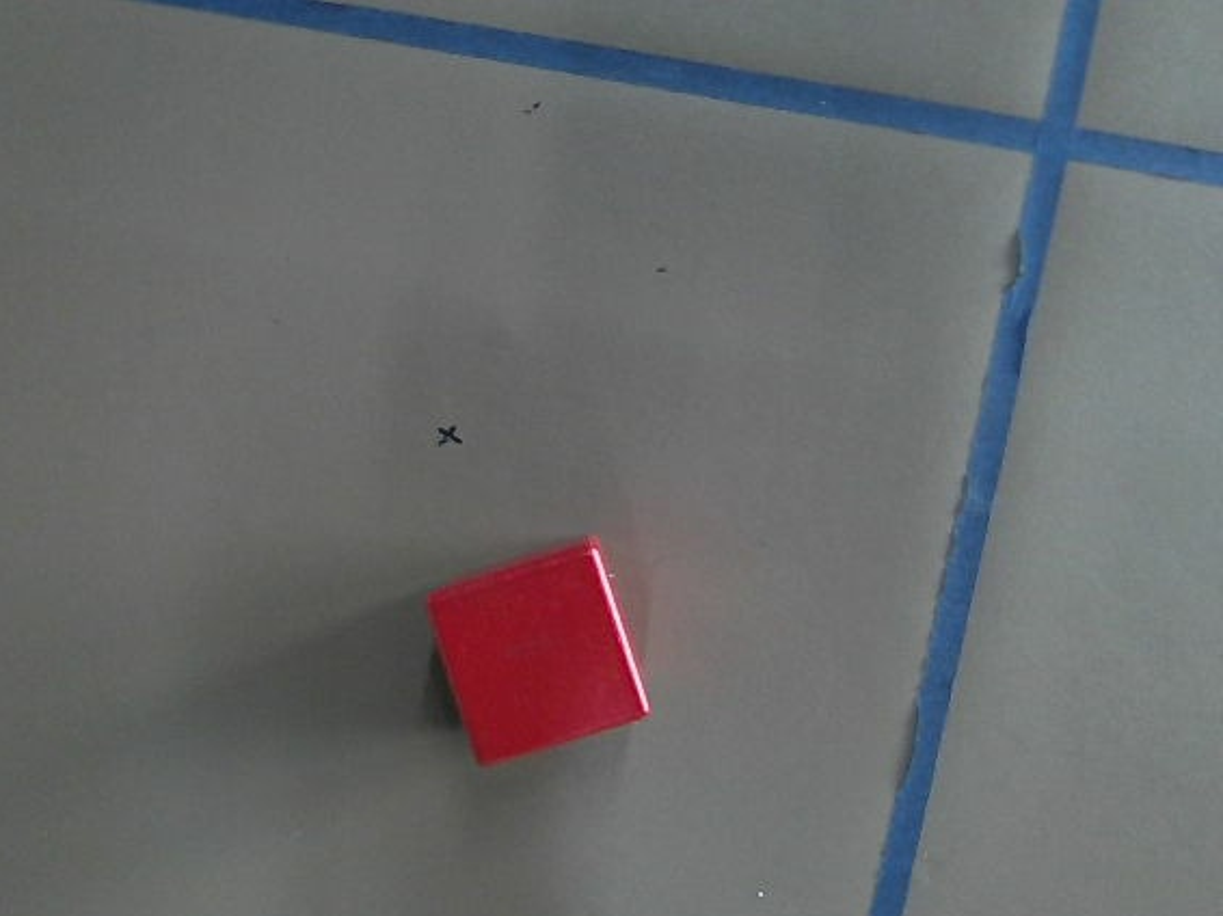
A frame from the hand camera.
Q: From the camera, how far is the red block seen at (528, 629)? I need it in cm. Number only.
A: 26.9
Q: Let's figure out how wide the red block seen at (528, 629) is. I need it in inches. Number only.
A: 1.9
